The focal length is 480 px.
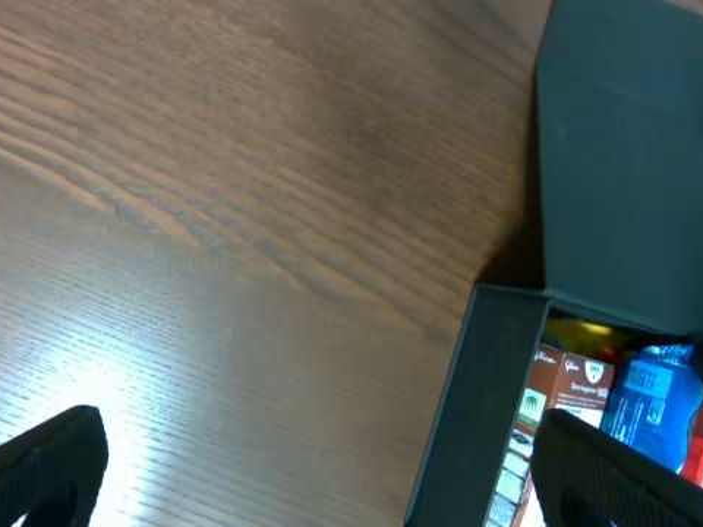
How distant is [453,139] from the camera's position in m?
0.337

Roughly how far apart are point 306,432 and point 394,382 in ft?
0.228

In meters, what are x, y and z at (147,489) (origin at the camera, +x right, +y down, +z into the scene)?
(-0.134, 0.149, 0.301)

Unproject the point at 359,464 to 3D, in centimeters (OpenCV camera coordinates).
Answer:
(0.5, 14.0, 33.2)

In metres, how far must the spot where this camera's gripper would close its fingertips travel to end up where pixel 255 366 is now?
0.228

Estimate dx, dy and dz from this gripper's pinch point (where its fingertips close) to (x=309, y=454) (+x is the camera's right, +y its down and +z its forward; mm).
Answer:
(-21, 97, 229)

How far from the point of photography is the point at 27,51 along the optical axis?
274 millimetres

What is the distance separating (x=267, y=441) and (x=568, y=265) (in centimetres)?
21.8

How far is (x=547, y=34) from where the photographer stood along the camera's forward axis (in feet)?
1.145

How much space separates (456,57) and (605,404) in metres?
0.247

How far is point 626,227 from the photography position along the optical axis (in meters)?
0.305

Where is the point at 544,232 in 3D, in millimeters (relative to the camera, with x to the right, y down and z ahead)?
(109, -18, 280)

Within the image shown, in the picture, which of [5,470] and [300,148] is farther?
[300,148]

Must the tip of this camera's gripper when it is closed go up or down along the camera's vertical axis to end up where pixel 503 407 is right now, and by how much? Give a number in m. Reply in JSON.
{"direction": "down", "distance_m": 0.048}

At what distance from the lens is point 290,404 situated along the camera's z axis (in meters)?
0.320

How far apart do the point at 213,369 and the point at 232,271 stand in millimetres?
66

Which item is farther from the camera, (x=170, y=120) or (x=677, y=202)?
(x=677, y=202)

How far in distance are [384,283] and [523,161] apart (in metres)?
0.134

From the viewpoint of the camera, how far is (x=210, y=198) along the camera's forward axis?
11.89 inches

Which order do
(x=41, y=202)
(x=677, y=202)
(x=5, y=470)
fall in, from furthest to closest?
1. (x=677, y=202)
2. (x=41, y=202)
3. (x=5, y=470)

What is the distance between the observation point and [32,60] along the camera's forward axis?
275mm

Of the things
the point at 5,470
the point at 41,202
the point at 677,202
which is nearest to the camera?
the point at 5,470

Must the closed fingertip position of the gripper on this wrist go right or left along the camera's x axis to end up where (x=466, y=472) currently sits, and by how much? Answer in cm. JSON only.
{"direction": "right", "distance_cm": 7.7}

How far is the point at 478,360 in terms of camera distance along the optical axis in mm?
315

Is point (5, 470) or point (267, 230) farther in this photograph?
point (267, 230)

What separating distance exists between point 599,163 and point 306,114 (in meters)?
0.194

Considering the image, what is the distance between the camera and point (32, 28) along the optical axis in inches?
10.81
